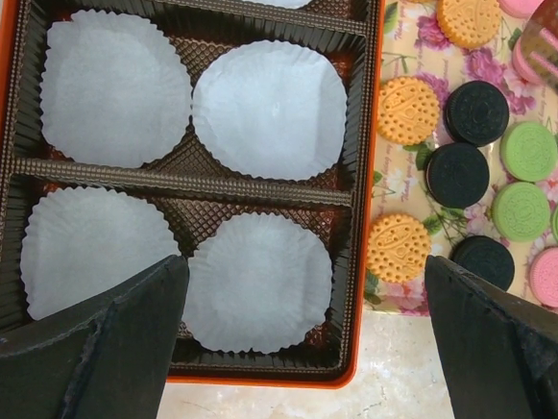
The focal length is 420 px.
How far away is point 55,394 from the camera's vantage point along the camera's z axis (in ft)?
0.244

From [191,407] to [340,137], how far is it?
205 millimetres

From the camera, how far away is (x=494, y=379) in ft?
0.300

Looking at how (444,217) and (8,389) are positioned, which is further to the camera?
(444,217)

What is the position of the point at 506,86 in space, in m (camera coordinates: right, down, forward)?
(0.171, -0.092, 0.302)

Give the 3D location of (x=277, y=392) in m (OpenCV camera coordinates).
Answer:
(-0.001, 0.125, 0.281)

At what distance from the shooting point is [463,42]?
0.290 meters

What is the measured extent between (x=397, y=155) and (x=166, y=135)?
0.158 m

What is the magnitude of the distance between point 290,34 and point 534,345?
0.766 ft

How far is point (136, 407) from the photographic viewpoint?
108 mm

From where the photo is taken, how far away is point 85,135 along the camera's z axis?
0.875 ft

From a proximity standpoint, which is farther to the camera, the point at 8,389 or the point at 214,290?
the point at 214,290

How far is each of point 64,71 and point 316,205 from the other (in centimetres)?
17.5

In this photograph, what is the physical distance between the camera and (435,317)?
0.134m

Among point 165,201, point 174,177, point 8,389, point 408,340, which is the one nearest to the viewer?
point 8,389

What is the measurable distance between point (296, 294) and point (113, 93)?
17.6 centimetres

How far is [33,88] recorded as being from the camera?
24.3cm

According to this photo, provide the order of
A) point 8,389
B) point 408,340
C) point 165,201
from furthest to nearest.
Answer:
point 408,340
point 165,201
point 8,389

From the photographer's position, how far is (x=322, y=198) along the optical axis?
0.244m

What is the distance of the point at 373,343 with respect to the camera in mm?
289

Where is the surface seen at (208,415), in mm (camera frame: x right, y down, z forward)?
(-46, 137, 276)

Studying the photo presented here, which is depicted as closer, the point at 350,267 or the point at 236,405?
the point at 350,267
